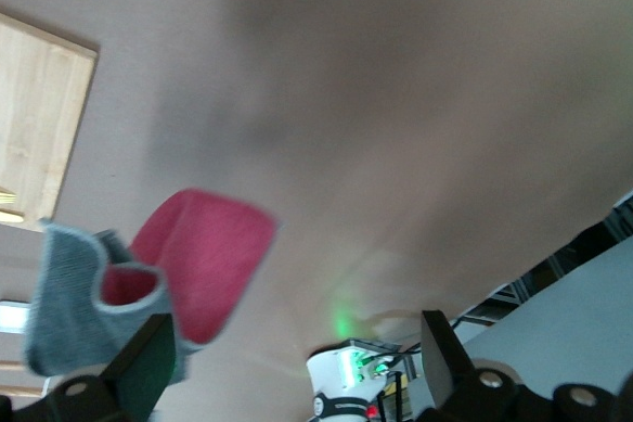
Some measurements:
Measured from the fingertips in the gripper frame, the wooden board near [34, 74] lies 30 cm left, 12 cm up and 30 cm forward.
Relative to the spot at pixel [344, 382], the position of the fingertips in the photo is higher.
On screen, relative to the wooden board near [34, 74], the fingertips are lower.
